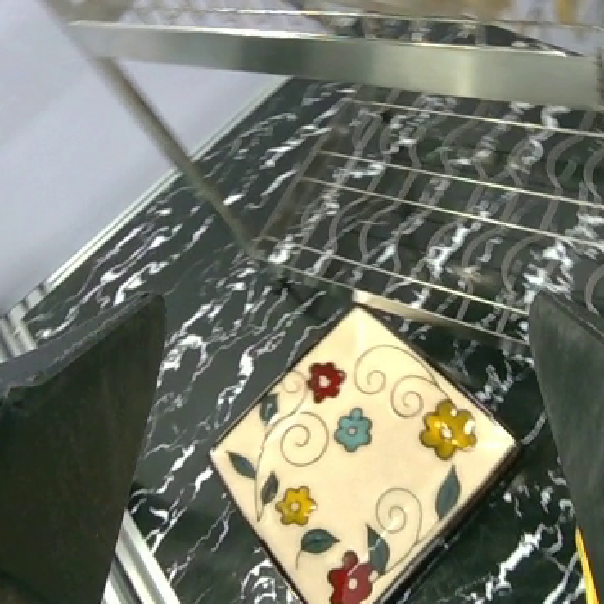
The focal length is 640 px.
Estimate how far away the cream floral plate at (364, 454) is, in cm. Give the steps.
Real size ≈ 20.5 cm
Edges: (272, 554), (437, 372)
Size in the image = √((437 − 272)² + (554 − 372)²) = 246 px
Distance = focal length × real size / size in the image = 640 × 20.5 / 246 = 53.3 cm
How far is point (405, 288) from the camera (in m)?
0.655
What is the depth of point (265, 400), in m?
0.618
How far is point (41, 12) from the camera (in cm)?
75.8
